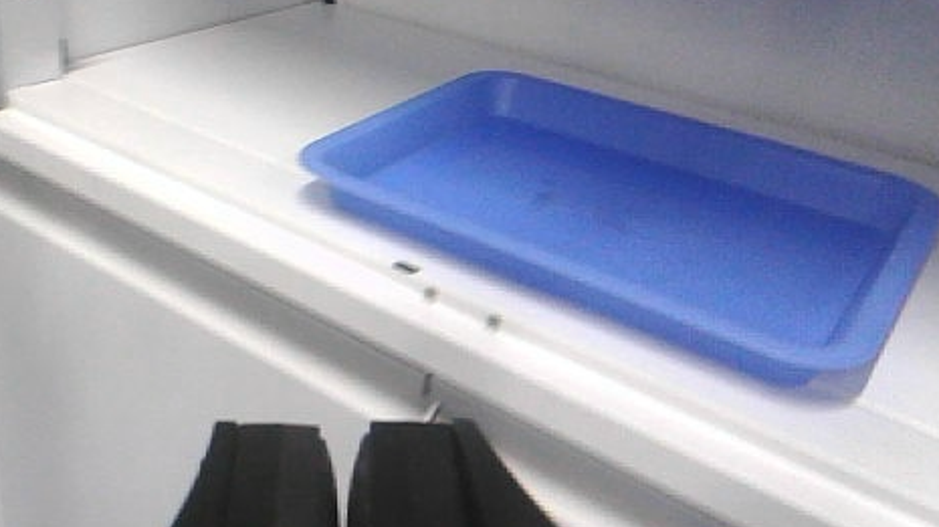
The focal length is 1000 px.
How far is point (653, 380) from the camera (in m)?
0.456
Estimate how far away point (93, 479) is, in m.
0.760
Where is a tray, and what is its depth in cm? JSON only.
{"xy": [762, 253], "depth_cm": 58.1}
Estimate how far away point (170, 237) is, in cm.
60.2
